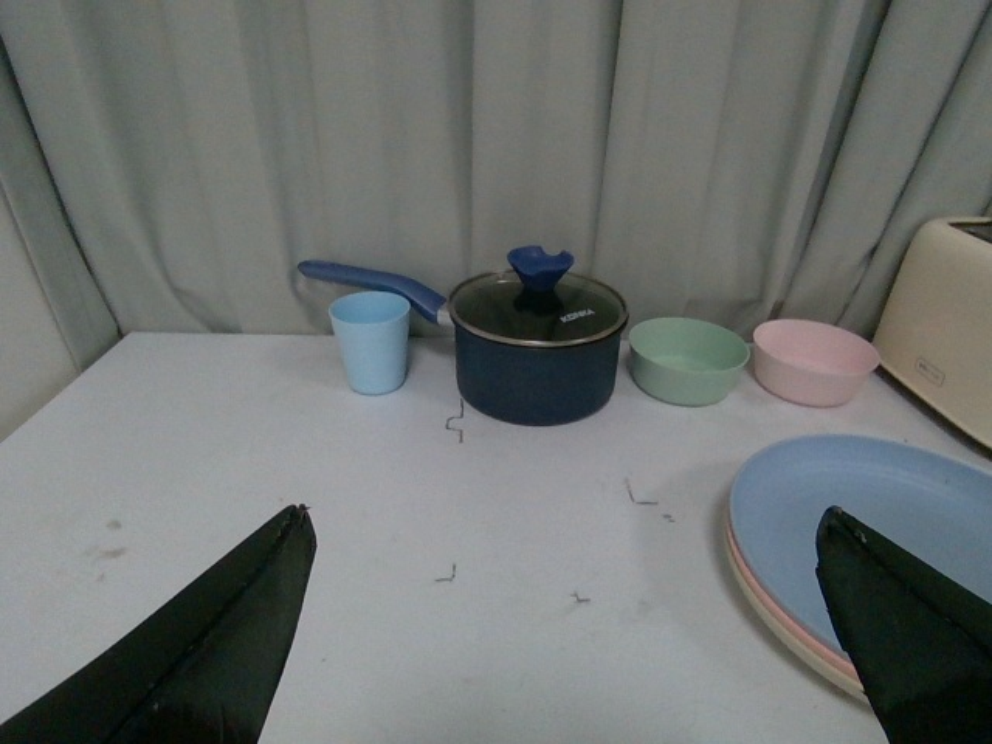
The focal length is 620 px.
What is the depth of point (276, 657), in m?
0.088
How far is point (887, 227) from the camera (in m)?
0.629
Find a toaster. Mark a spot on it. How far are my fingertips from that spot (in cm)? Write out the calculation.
Where the fingertips would meet: pixel (549, 511), depth: about 10.2 cm
Toaster: pixel (935, 326), depth: about 58.5 cm
Forward = object depth - fingertip depth = 58.5 - 10.2 = 48.3 cm
Right of the fingertips: about 41.1 cm
Down from the fingertips: about -7.4 cm
Total distance = sqrt(forward^2 + right^2 + down^2) = sqrt(48.3^2 + 41.1^2 + (-7.4)^2) = 63.9 cm
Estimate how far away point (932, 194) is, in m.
0.599
